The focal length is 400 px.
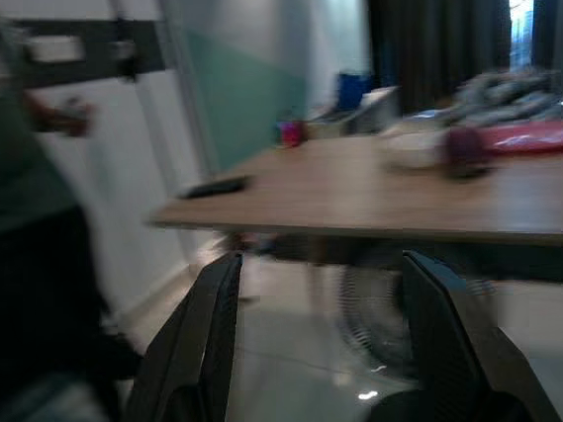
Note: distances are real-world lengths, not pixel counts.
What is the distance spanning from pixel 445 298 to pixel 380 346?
0.875 m

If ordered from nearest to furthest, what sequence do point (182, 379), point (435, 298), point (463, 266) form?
point (182, 379), point (435, 298), point (463, 266)

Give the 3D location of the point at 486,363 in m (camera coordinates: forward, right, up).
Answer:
(0.071, 0.036, -0.027)

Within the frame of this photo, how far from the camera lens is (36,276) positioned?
0.915m

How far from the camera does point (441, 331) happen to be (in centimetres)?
8.4

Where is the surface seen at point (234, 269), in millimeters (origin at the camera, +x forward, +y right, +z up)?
(103, -12, -15)

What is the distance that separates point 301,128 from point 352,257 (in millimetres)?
545

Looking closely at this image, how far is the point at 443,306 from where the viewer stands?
8.4cm

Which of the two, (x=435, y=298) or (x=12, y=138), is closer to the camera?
(x=435, y=298)

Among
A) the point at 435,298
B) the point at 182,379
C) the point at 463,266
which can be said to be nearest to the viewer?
the point at 182,379

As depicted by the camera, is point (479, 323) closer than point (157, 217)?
Yes

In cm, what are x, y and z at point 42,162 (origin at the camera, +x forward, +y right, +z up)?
(97.3, -58.6, 11.9)

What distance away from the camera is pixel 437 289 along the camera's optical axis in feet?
0.288

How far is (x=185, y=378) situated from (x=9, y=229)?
102.0 cm

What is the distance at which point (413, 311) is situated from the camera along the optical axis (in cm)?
10.4

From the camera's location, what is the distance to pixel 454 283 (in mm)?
89

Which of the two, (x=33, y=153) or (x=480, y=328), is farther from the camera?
(x=33, y=153)

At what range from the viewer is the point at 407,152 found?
2.861 feet

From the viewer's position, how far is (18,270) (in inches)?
35.22

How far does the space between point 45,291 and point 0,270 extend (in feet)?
0.332

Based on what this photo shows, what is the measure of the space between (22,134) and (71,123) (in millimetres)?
127

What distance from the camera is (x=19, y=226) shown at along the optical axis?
0.907 m

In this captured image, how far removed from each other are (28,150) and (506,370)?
43.03 inches
